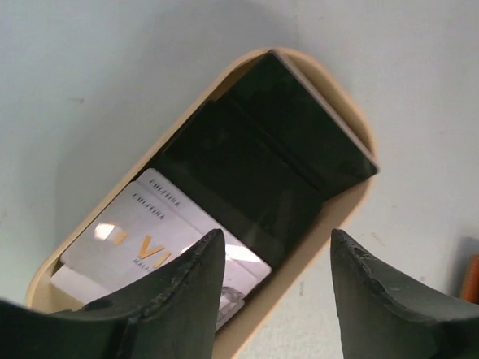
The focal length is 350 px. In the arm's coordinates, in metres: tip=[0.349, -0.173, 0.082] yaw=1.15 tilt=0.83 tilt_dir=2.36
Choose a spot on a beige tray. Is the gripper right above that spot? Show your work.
Beige tray: pixel (45, 298)
Where the gripper would land: (249, 220)
Offset right in the picture ≈ -0.101 m
Offset up in the picture ≈ -0.032 m
Picture right, in the arm's axes = (cos(yaw), sin(yaw)) = (cos(1.15), sin(1.15)) = (0.408, 0.913)
Picture up, in the arm's axes = (-sin(yaw), cos(yaw)) = (-0.913, 0.408)
Move = offset right × picture right + offset up × picture up = -0.101 × (0.408, 0.913) + (-0.032) × (-0.913, 0.408) = (-0.012, -0.105) m
Target = tip + move = (0.349, -0.173) + (-0.012, -0.105) = (0.337, -0.278) m
Length of the move = √((-0.012)² + (-0.105)²) = 0.106 m
Lined up (within 0.02 m)? 0.106 ≥ 0.02, so no
